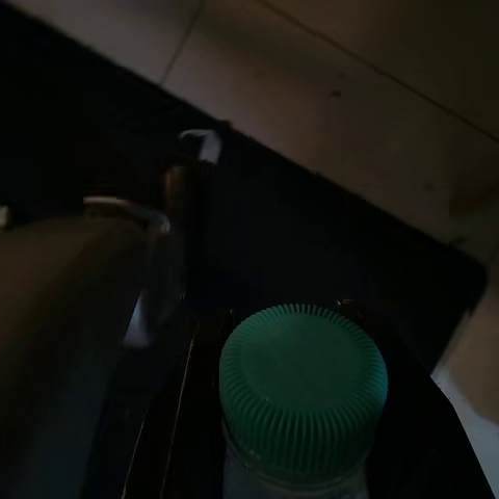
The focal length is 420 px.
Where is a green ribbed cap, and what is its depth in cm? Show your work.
Position in the image: (304, 378)
Edge pixels: (271, 475), (325, 310)
Size in pixels = √((325 - 271)² + (475 - 310)²) = 174 px
Real size ≈ 2.8 cm
Depth = focal length × real size / size in pixels = 420 × 2.8 / 174 = 6.8 cm
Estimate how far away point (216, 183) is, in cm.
61.2
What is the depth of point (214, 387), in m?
0.070
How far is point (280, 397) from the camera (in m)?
0.063
